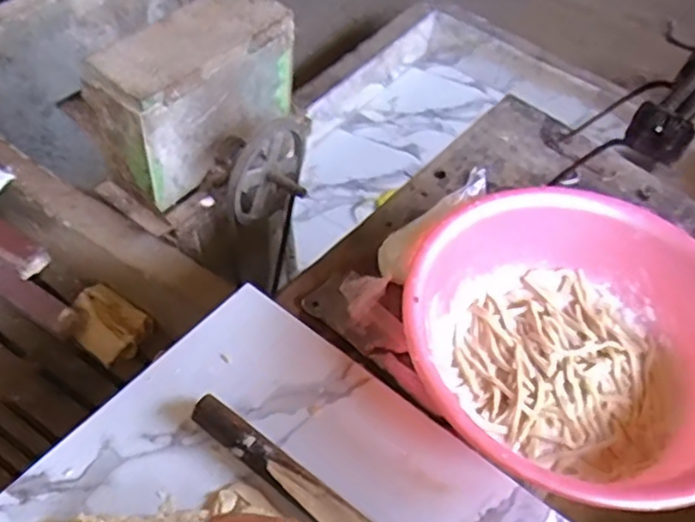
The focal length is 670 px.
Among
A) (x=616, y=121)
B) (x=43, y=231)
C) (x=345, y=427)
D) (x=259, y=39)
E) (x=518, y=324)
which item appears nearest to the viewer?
(x=345, y=427)

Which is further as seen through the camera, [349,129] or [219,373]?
[349,129]

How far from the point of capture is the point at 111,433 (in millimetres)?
720

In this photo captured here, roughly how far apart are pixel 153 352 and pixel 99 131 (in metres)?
0.391

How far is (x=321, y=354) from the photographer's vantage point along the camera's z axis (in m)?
0.800

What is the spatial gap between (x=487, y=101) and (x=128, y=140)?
1.836 m

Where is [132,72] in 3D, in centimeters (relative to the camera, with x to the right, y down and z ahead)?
(-31.6, -27.6, 100.4)

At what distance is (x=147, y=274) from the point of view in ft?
3.747

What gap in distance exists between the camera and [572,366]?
0.803 metres

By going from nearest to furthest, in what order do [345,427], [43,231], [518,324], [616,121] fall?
[345,427] < [518,324] < [43,231] < [616,121]

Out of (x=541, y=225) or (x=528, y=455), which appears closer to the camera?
(x=528, y=455)

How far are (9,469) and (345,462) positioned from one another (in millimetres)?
658

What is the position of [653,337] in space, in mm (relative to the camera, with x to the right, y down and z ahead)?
(400, 101, 861)

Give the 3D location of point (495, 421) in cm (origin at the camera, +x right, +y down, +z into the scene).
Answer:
(17.2, 18.7, 76.2)

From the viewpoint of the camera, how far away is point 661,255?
852mm

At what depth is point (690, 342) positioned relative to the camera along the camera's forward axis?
834mm

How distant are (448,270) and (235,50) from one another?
0.531m

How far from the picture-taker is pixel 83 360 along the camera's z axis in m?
1.194

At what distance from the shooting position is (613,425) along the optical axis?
2.528ft

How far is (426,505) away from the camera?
27.62 inches

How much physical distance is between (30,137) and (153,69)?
3.208ft

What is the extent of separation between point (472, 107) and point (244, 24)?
5.296ft
